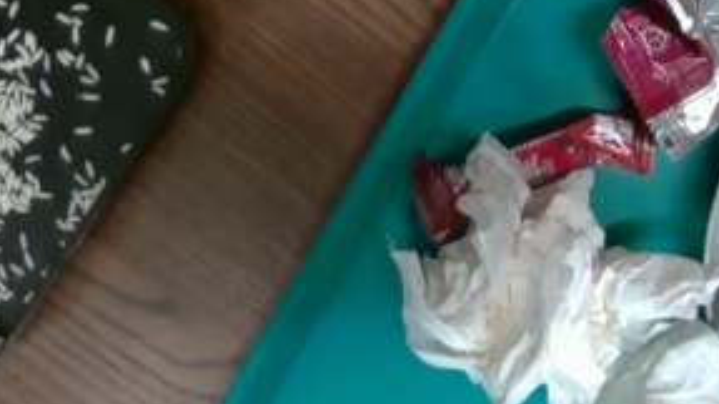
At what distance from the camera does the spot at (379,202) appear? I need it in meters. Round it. Close to 0.29 meters.
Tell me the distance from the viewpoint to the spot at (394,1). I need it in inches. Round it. Approximately 11 inches.
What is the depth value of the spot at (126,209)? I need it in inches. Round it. It's 12 inches away.
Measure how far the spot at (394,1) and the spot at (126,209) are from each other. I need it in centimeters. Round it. roughly 13 centimeters
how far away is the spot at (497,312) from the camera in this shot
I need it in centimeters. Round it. Somewhere near 26 centimeters.
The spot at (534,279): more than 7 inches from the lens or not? Yes
